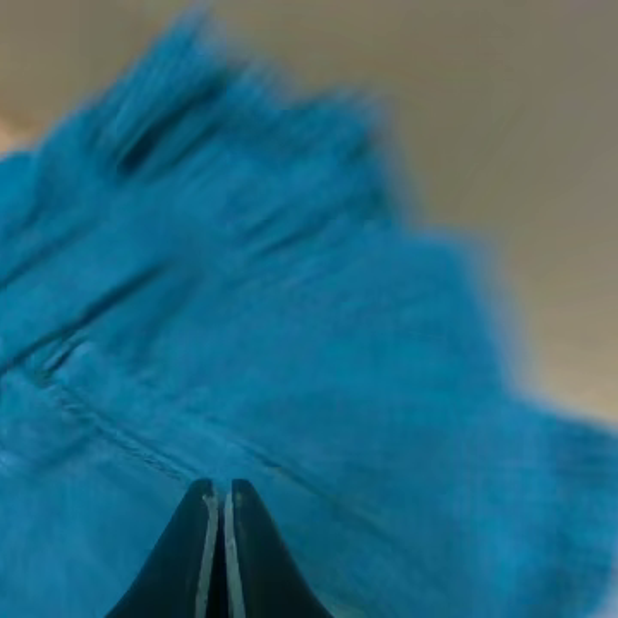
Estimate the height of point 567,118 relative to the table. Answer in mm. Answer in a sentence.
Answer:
Its height is 204 mm.
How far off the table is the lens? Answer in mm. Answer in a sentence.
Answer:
The camera is at 327 mm.
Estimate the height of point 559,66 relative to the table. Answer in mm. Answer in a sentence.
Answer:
It's 217 mm up.
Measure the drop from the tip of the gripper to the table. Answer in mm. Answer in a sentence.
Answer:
The drop is 228 mm.
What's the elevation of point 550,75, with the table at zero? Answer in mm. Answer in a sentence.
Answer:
It's 213 mm up.
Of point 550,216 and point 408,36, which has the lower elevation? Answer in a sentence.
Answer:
Point 550,216 is lower.
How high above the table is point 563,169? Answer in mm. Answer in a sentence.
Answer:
It's 186 mm up.
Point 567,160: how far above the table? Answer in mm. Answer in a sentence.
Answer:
Its height is 190 mm.
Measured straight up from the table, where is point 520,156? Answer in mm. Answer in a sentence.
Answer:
Its height is 180 mm.
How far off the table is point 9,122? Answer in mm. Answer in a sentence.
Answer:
It's 0 mm up.
